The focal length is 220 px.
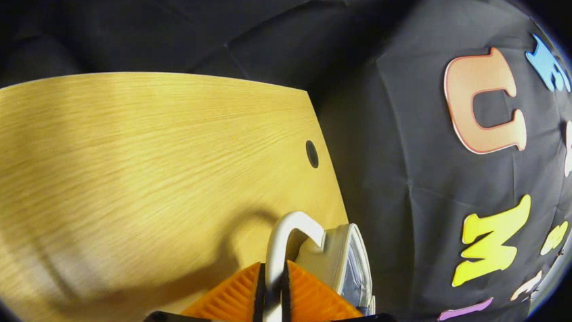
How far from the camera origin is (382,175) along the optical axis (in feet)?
1.560

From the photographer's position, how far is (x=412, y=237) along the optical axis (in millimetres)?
491

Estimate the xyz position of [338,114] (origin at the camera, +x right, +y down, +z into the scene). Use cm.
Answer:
(11.9, -12.1, 46.7)

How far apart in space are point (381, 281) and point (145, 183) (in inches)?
30.00

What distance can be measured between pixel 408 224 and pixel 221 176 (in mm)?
527

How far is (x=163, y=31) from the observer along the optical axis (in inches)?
12.01

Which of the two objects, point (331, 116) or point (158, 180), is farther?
point (331, 116)

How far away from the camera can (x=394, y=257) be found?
0.528 metres

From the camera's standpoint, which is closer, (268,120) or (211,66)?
(268,120)

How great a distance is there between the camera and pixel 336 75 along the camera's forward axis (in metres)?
0.437

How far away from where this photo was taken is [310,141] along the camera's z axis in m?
0.404

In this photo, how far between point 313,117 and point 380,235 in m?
0.403

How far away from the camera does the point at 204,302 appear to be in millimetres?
81

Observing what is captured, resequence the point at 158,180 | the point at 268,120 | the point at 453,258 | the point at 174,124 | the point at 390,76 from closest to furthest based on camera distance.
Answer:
the point at 158,180
the point at 174,124
the point at 268,120
the point at 390,76
the point at 453,258

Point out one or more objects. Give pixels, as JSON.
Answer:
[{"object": "suitcase", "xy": [346, 263]}]

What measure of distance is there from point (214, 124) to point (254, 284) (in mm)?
141

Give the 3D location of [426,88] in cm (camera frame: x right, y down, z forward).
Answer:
(30.9, -18.7, 37.7)

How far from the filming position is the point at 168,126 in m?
0.129
